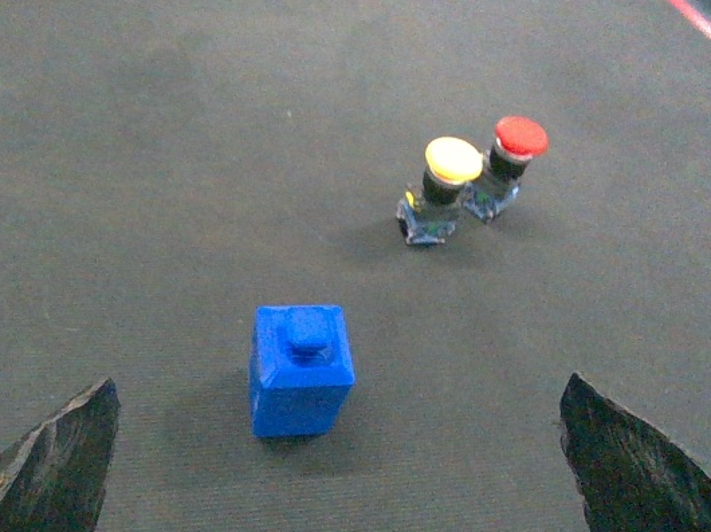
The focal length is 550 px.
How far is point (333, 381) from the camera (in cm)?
26.1
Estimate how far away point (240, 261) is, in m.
0.390
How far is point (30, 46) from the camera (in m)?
0.527
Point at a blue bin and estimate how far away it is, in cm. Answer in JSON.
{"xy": [301, 363], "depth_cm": 26.1}
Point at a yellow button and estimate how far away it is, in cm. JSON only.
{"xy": [452, 158], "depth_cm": 37.0}
